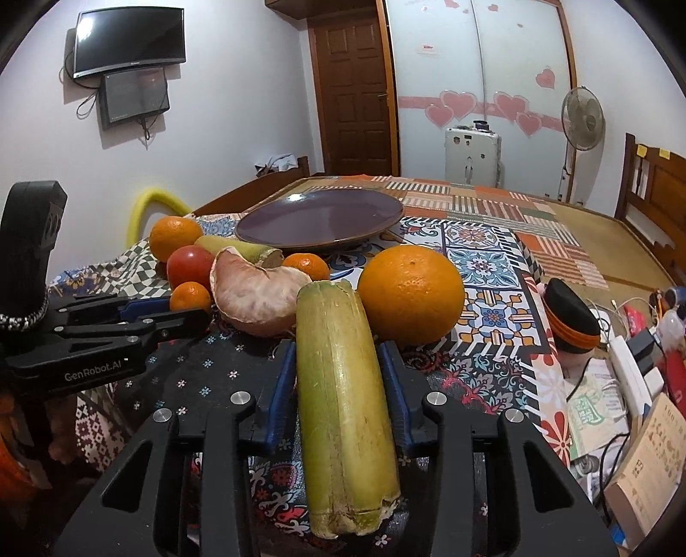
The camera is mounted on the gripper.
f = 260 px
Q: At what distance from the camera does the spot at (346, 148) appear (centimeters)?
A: I'd estimate 262.1 cm.
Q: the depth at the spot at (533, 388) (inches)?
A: That's 4.3 in.
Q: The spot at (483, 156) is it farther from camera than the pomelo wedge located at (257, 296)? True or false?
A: True
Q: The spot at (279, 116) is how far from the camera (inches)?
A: It's 80.2 in away.
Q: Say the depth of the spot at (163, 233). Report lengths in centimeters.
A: I'd estimate 23.3 cm.
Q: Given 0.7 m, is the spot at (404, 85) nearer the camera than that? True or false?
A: False
